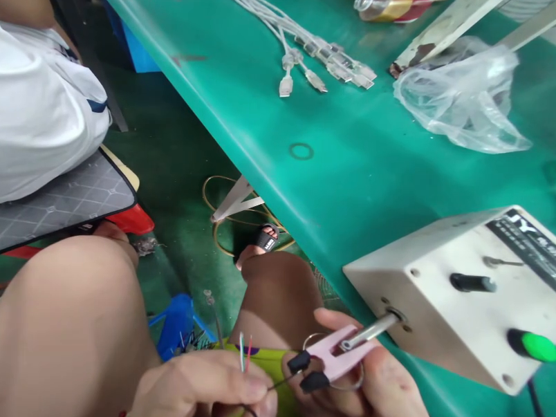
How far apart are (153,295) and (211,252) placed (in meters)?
0.301

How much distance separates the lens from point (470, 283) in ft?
0.526

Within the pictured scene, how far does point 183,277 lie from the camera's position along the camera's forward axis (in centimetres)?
83.3

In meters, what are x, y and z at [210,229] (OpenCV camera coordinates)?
(-0.308, 0.128, 0.950)

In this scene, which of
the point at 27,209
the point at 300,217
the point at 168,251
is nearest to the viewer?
the point at 300,217

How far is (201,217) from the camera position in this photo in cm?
95.9

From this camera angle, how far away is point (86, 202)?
354 mm

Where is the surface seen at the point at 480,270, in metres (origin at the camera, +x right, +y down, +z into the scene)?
(0.133, 0.055, 0.182)

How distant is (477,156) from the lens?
1.288ft

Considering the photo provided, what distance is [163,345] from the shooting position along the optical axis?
433 mm

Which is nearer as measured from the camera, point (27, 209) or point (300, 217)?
point (300, 217)

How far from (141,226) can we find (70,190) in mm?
473

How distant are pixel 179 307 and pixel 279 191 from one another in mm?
701

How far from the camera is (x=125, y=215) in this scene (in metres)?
0.642

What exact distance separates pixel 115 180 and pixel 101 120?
158 millimetres

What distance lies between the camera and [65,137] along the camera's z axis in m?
0.262

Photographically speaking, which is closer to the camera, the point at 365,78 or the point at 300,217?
the point at 300,217

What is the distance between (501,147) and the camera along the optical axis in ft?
1.182

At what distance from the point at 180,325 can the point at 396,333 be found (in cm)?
56.1

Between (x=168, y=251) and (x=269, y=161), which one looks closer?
(x=269, y=161)

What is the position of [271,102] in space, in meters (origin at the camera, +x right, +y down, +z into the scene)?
(-0.009, -0.180, 0.270)

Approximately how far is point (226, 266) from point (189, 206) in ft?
1.285

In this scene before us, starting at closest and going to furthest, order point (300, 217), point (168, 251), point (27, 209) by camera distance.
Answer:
point (300, 217)
point (27, 209)
point (168, 251)
